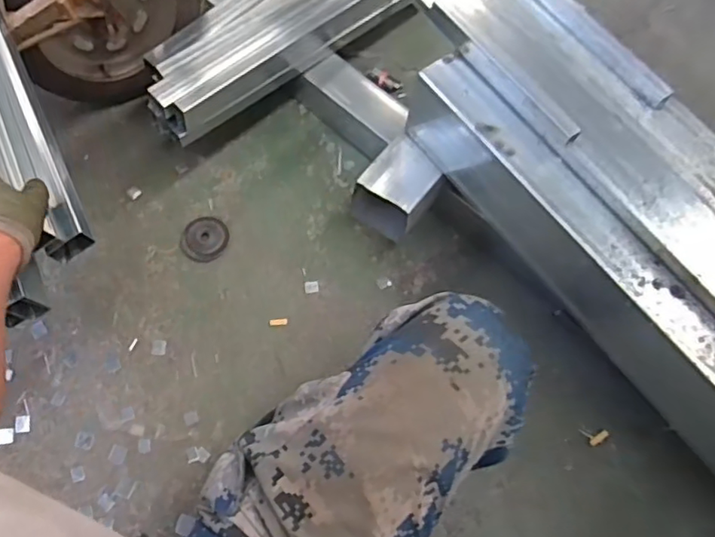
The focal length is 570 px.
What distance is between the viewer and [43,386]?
34.97 inches

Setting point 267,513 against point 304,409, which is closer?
point 267,513

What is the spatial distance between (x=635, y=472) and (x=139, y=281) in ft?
2.87

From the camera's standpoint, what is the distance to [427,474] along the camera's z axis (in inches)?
18.56

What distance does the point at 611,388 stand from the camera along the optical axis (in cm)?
96.0

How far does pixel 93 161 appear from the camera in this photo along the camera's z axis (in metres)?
1.10

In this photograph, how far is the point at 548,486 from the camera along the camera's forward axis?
0.92m

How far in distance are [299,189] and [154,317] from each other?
0.36m

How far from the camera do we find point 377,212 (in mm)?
940

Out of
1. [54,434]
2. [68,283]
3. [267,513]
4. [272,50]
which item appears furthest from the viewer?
[272,50]

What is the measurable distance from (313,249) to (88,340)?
0.44 metres

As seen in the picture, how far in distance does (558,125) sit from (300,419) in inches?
19.94

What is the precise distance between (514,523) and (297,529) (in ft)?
1.79

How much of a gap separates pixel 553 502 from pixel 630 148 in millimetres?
518

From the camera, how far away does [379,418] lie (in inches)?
18.79

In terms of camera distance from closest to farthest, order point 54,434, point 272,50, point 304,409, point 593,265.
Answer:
1. point 304,409
2. point 593,265
3. point 54,434
4. point 272,50

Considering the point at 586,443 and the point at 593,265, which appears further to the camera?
the point at 586,443

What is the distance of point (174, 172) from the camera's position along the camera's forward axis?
43.30 inches

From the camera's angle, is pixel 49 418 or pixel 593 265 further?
pixel 49 418

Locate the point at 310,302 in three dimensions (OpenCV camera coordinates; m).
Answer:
(-0.088, 0.065, 1.011)

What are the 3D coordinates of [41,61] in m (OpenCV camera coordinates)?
(-0.561, -0.365, 0.978)

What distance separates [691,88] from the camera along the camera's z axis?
1.25m

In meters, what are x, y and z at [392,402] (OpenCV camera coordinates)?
(0.028, 0.114, 0.479)
